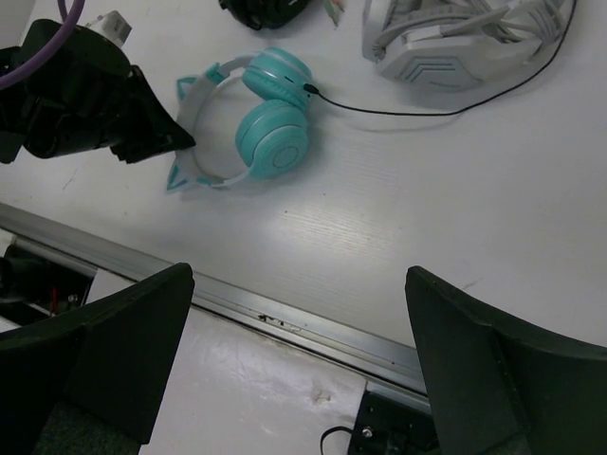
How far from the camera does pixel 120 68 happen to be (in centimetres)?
33.2

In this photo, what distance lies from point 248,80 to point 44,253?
0.43m

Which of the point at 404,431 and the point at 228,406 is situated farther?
the point at 228,406

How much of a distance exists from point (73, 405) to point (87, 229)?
57.2 cm

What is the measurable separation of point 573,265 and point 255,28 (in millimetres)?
461

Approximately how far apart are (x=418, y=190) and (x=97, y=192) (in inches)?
18.85

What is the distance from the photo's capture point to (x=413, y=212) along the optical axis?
16.07 inches

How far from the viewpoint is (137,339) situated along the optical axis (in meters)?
0.10

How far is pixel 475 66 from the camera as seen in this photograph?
0.35 m

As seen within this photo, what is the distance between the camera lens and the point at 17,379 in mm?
62

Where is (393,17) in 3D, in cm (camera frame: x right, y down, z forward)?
(8.2, -20.9, 37.3)

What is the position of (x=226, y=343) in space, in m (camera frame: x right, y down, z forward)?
(-0.103, 0.143, 0.447)

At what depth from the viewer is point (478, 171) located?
39.3 cm

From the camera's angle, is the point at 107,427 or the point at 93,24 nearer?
the point at 107,427

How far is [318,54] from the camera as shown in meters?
0.48

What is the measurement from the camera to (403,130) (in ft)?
1.41

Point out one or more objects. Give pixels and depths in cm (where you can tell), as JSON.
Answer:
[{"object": "ear cup", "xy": [270, 133], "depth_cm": 39.7}, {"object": "thin dark cable", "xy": [398, 114]}]

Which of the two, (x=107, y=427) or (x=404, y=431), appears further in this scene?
(x=404, y=431)
